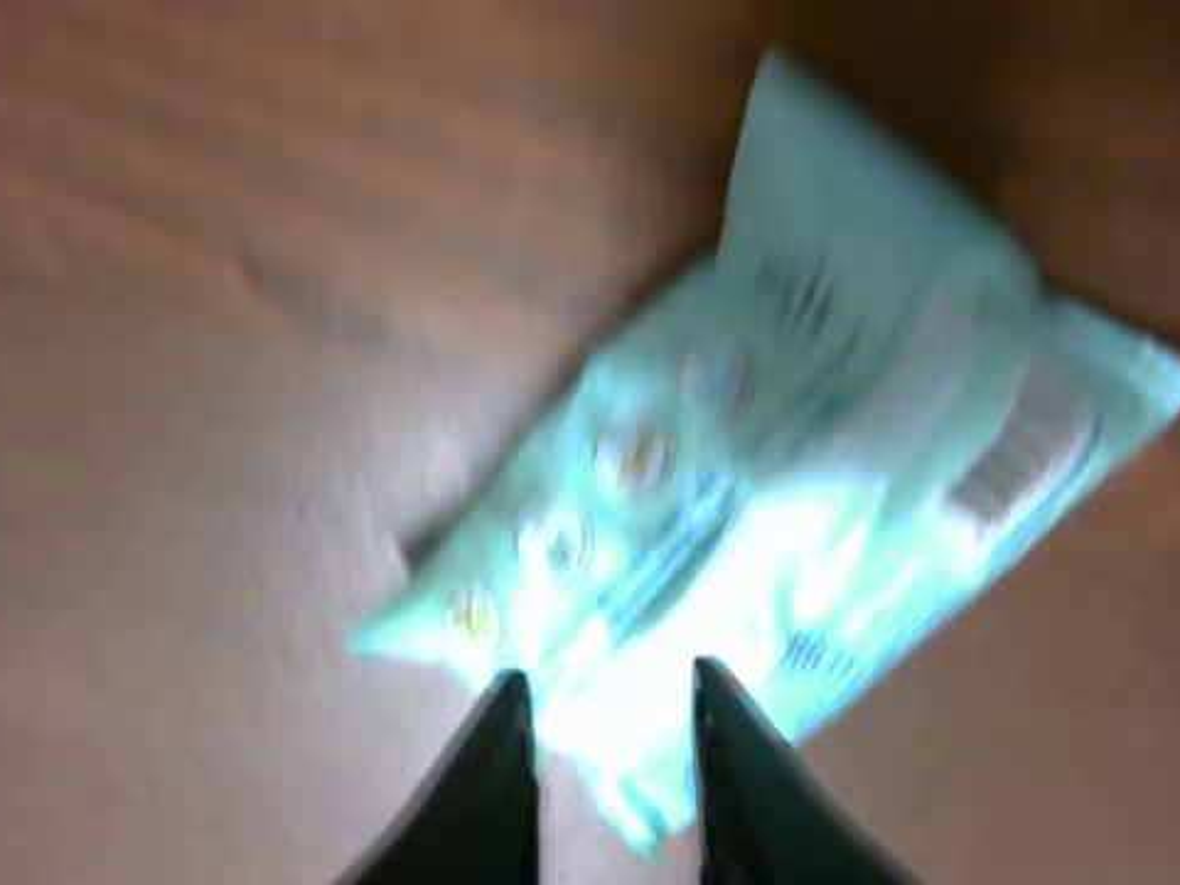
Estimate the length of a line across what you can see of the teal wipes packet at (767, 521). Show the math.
True span ≈ 12.6 cm
Endpoints: (584, 777), (985, 218)
Span in pixels = sqrt((985 - 584)^2 + (777 - 218)^2) = 688 px
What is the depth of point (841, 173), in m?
0.122
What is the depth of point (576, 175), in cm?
13.2
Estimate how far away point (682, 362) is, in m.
0.134
